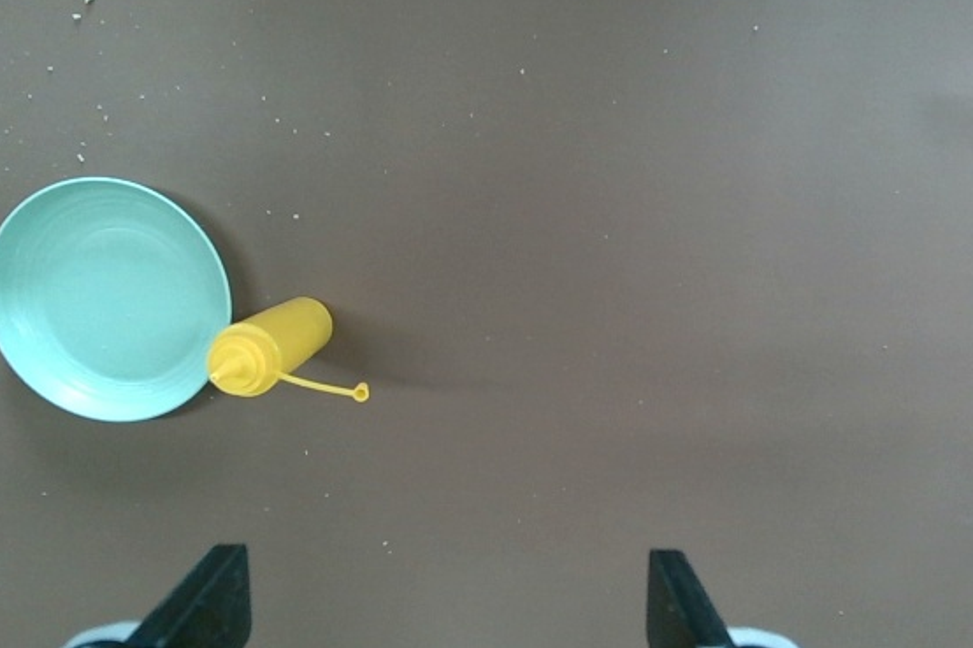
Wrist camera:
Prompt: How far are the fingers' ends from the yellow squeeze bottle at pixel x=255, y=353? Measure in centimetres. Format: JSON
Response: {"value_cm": 29.4}

